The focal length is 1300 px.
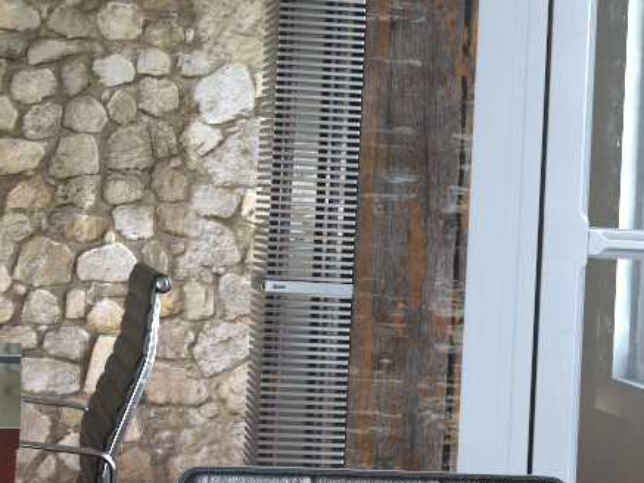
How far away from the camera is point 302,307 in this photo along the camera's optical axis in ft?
5.66

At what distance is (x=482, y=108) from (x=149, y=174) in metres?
2.97

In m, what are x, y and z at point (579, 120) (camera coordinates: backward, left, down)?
(-1.78, -0.34, -0.16)

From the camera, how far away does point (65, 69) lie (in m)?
4.51

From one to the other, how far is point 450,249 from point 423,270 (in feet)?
0.15

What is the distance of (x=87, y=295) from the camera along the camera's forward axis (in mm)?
4567

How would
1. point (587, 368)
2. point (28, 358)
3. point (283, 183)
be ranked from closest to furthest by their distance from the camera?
1. point (283, 183)
2. point (587, 368)
3. point (28, 358)

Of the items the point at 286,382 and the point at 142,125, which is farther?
the point at 142,125

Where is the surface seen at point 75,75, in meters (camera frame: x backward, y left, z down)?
(-4.52, 0.87, -0.58)

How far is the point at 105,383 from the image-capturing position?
9.93 feet

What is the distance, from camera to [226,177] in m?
4.66

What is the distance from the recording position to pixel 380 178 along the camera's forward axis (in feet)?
5.62

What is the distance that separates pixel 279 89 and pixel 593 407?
0.60m

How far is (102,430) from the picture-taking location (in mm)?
2780

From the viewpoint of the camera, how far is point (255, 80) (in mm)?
4669

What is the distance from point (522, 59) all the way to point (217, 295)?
302 cm

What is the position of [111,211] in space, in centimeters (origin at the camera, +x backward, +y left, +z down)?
(-457, 74, -11)

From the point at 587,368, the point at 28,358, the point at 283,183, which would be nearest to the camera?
the point at 283,183

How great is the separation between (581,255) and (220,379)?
9.92 ft

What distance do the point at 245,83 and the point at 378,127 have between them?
9.85ft

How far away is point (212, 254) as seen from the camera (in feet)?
15.3

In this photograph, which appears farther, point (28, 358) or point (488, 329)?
point (28, 358)
